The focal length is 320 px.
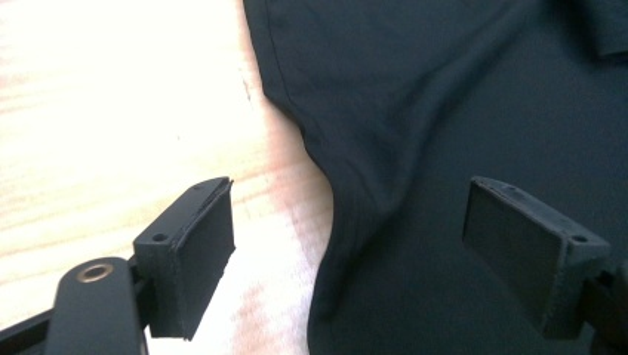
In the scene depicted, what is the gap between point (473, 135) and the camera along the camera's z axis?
0.179 m

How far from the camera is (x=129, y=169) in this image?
0.156m

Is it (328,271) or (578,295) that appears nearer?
(578,295)

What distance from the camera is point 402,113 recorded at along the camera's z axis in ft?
0.603

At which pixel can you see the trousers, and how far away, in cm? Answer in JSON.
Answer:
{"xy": [445, 111], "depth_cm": 18.5}

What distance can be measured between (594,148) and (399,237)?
13.1 cm

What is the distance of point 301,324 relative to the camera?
0.402ft

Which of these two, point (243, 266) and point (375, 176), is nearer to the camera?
point (243, 266)

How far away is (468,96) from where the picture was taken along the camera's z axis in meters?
0.195

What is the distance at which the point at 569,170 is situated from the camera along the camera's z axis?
16.8 cm

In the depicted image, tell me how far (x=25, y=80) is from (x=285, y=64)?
0.152m

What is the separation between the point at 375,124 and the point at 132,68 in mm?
152

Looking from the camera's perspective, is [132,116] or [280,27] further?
[280,27]

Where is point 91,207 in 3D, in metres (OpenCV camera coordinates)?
(-0.100, 0.014, 0.144)

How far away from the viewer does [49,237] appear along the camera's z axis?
0.445 ft

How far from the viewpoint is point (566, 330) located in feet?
0.210

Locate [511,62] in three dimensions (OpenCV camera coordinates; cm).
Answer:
(13.4, -7.7, 21.4)

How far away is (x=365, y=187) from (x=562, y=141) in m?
0.124
